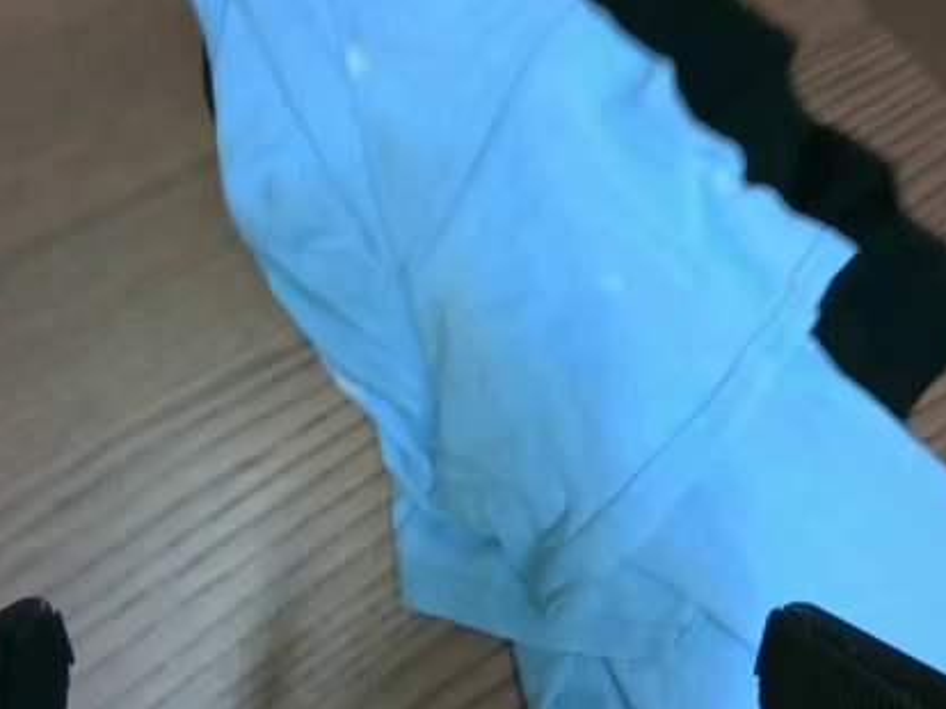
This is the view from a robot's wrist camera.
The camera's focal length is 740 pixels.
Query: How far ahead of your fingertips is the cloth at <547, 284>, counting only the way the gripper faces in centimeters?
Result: 18.3 cm ahead.
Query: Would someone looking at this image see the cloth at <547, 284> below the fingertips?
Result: No.
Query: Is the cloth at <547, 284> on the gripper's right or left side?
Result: Right, that's it.
